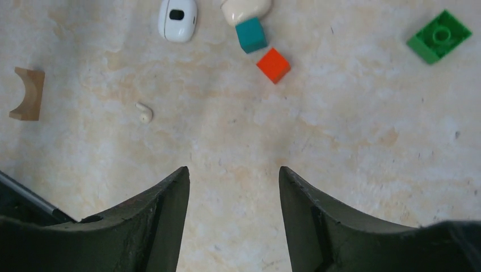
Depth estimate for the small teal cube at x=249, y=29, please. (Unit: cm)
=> ~25.6 cm.
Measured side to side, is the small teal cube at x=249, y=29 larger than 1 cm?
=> Yes.
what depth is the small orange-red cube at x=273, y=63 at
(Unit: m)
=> ~0.250 m.
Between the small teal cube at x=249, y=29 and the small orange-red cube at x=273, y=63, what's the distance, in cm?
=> ~4.5 cm.
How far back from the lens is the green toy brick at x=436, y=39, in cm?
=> ~21.5 cm.
